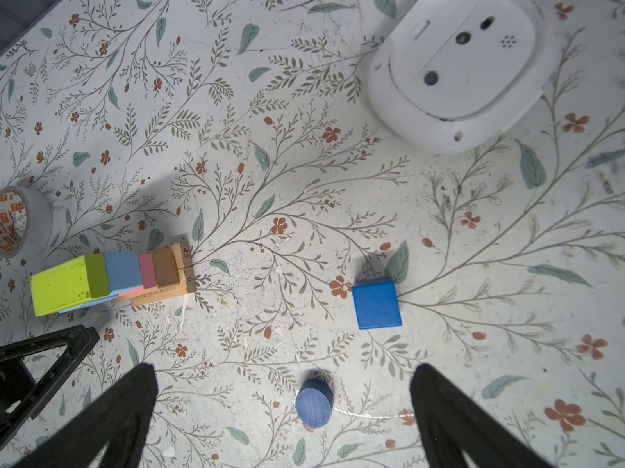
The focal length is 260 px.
The estimated width of the dark-blue cube at pixel (374,293) is 3.0 cm.
Between the tape roll at pixel (12,229) and the lime-green bar at pixel (69,285), the distance is 31.2 cm.
The nearer to the camera, of the tape roll at pixel (12,229) and the lime-green bar, is the lime-green bar.
